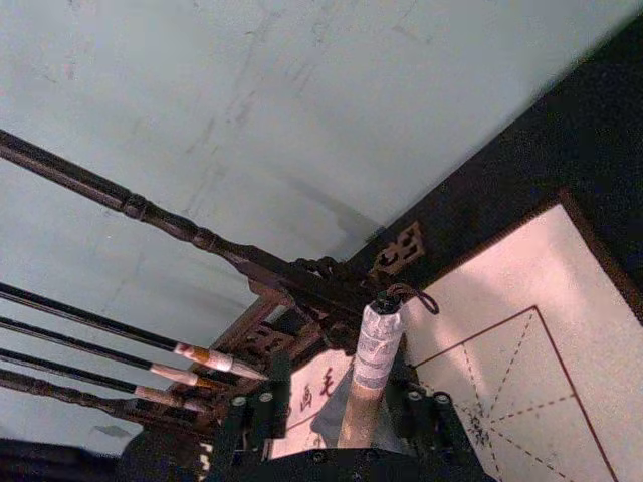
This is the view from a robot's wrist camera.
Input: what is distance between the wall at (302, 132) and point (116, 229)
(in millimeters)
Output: ~214 mm
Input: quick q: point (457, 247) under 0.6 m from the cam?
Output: yes
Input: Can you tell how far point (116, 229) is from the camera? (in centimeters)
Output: ~38.6 cm
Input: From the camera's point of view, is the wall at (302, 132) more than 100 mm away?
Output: yes
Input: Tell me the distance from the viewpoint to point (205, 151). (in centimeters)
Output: ~32.1 cm
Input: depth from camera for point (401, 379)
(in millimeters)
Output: ~148 mm
